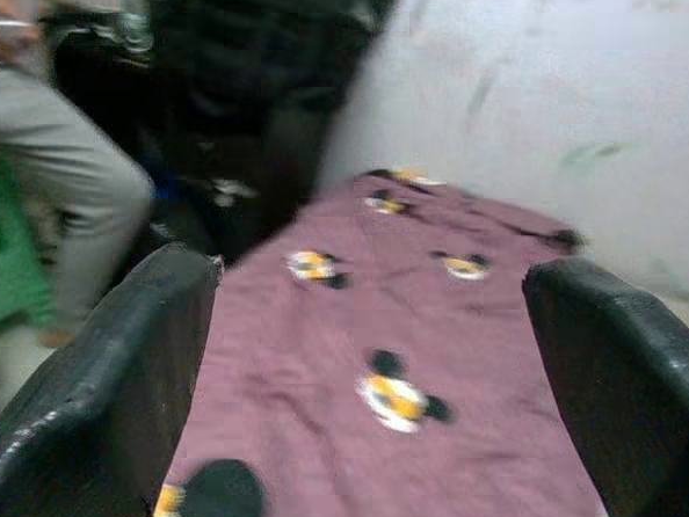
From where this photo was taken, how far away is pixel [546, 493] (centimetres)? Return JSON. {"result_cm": 55.7}
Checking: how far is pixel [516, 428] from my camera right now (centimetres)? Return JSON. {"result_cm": 63.8}
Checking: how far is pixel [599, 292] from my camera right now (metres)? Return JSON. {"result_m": 0.078}
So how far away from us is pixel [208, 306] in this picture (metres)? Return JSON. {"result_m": 0.093}
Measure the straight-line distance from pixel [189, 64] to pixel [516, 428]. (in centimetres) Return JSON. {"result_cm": 99.1}
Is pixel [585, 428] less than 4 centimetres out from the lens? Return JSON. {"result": false}
